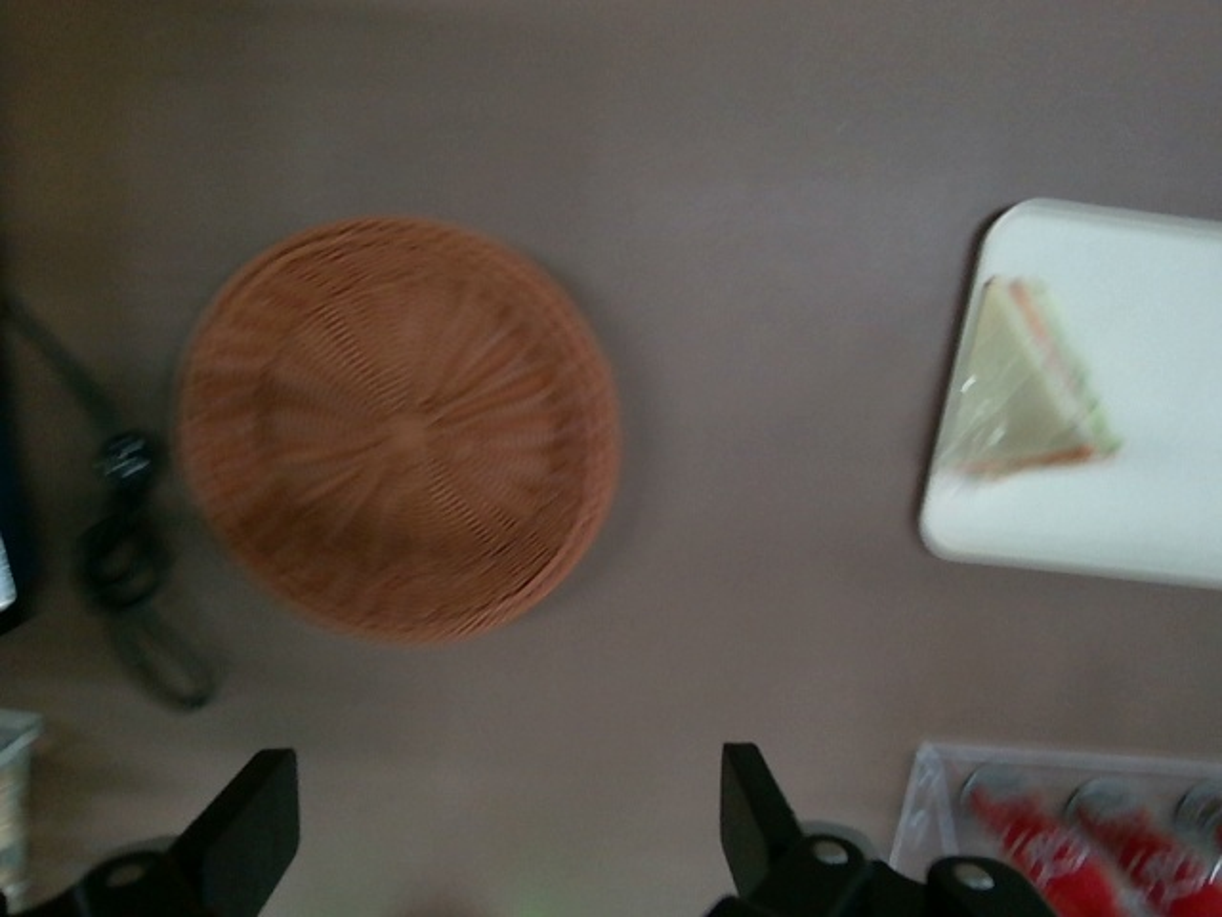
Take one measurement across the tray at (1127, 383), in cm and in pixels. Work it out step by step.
Physical size ≈ 27.6 cm
Edges: (1067, 573), (1104, 210)
Apparent size = √((1104 − 1067)² + (573 − 210)²) = 365 px
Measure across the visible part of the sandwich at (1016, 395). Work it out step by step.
Physical size ≈ 14.9 cm
Edges: (992, 277), (1031, 468)
Apparent size = √((1031 − 992)² + (468 − 277)²) = 195 px
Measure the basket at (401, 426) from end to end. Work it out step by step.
Physical size ≈ 30.0 cm
Edges: (178, 429), (619, 429)
Apparent size = 619 − 178 = 441 px
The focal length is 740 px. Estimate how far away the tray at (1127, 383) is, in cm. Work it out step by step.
Depth = focal length × physical size ÷ apparent size = 740 × 27.6 ÷ 365 = 56.0 cm
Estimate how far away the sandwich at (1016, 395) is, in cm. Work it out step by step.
Depth = focal length × physical size ÷ apparent size = 740 × 14.9 ÷ 195 = 56.5 cm
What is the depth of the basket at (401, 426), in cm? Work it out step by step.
Depth = focal length × physical size ÷ apparent size = 740 × 30.0 ÷ 441 = 50.3 cm
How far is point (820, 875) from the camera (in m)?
0.099
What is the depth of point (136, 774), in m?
0.596
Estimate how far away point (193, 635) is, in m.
0.573
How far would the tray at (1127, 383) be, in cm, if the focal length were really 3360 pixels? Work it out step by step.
Depth = focal length × physical size ÷ apparent size = 3360 × 27.6 ÷ 365 = 254.1 cm
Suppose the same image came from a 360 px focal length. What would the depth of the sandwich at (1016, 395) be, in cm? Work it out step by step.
Depth = focal length × physical size ÷ apparent size = 360 × 14.9 ÷ 195 = 27.5 cm
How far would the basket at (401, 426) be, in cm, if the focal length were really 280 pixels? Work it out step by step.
Depth = focal length × physical size ÷ apparent size = 280 × 30.0 ÷ 441 = 19.0 cm
